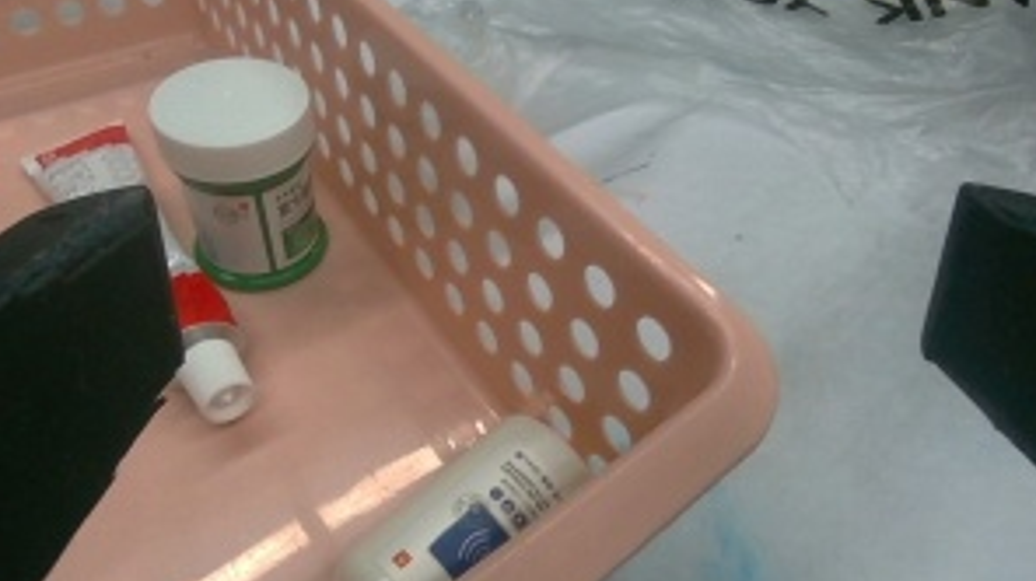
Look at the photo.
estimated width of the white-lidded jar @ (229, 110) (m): 0.031
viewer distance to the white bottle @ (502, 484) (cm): 15.5
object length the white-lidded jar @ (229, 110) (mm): 63
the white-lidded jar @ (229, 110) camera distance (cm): 19.4
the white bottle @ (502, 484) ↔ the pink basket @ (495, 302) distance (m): 0.044
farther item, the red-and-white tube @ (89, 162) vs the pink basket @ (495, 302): red-and-white tube
